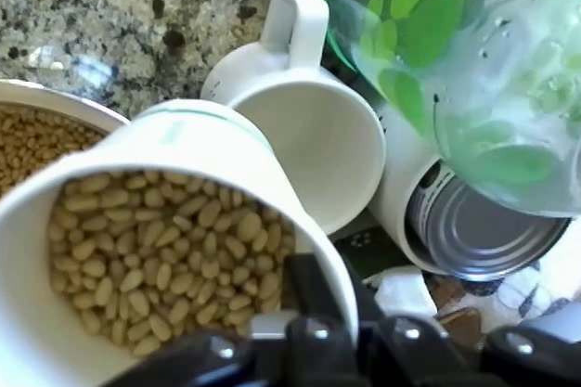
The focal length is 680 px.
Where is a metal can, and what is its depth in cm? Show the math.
Pixel: (482, 238)
Edge pixels: (408, 201), (537, 259)
Size in pixels = √((537 - 408)² + (259 - 201)²) = 141 px
Real size ≈ 7.3 cm
Distance from the camera = focal length × real size / size in pixels = 680 × 7.3 / 141 = 35.2 cm
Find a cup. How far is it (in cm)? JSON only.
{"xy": [267, 81], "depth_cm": 31.6}
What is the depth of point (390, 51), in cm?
26.5
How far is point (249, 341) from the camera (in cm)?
12.8
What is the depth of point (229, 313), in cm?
19.3
